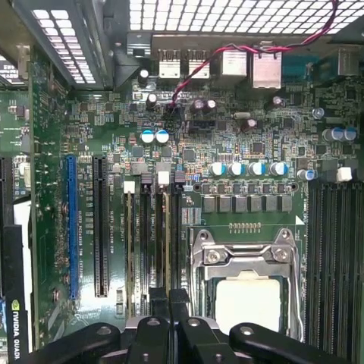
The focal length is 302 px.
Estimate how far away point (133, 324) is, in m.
0.110
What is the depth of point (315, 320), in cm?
20.6
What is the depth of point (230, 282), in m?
0.197
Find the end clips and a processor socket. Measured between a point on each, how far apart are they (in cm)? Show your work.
End clips: at (163, 178), depth ~ 18.0 cm
Processor socket: at (248, 288), depth ~ 19.7 cm
Gap across the image ~ 9.2 cm
Depth gap = 19.7 - 18.0 = 1.7 cm
Distance = sqrt(gap across the image**2 + depth gap**2) = sqrt(9.2**2 + 1.7**2) = 9.4 cm
